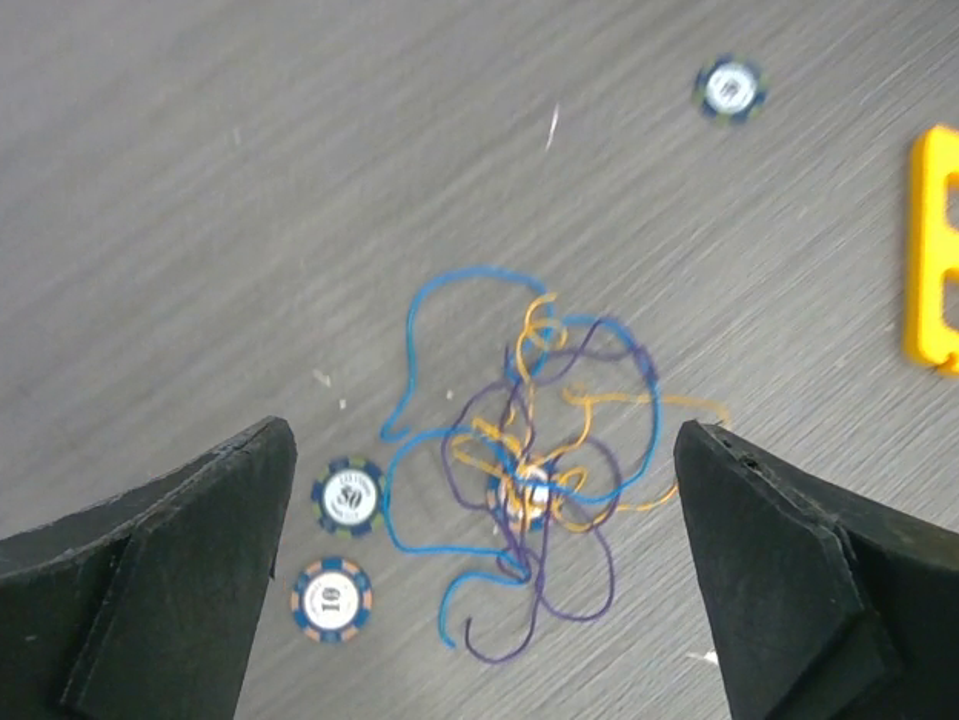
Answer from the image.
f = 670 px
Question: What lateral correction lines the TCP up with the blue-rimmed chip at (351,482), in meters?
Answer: 0.076 m to the left, more or less.

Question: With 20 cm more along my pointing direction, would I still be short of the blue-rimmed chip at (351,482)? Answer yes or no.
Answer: No.

